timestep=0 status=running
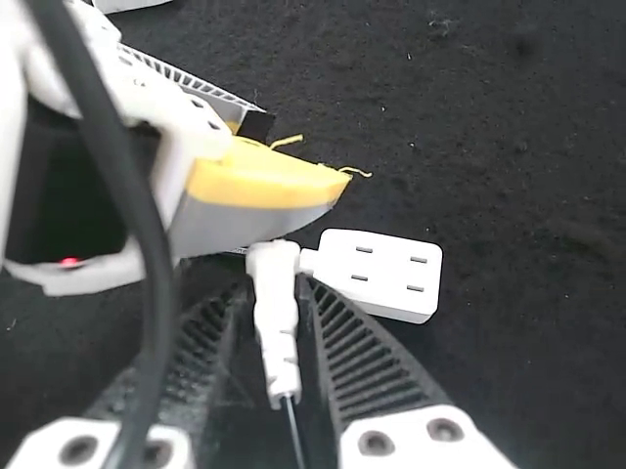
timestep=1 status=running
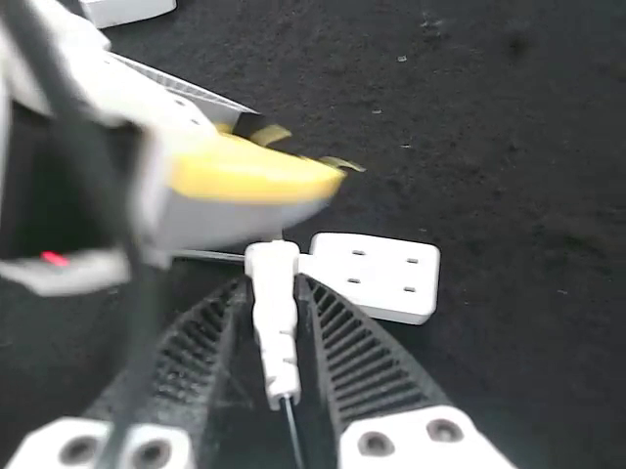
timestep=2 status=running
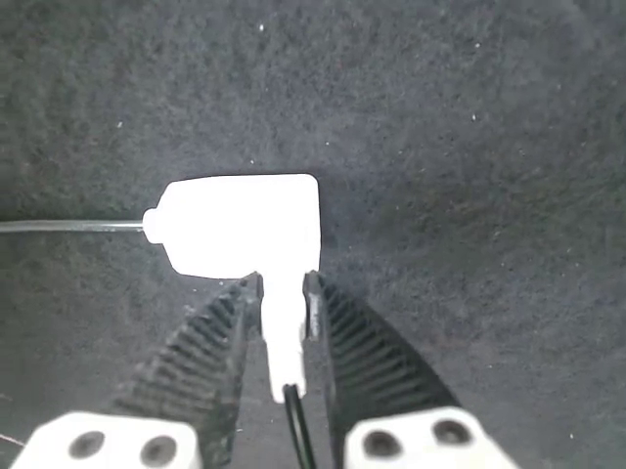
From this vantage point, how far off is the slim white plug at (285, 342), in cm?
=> 12.1cm.
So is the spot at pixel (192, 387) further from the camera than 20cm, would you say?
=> Nope.
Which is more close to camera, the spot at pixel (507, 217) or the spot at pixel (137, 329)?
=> The spot at pixel (507, 217).
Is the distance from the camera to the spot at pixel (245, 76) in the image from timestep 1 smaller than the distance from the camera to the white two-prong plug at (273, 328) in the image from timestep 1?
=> Nope.
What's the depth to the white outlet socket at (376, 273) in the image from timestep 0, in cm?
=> 17.1cm.
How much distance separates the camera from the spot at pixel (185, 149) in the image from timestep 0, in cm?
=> 8.4cm.
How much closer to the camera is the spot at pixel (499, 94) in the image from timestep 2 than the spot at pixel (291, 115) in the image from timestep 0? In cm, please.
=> 10.5cm.
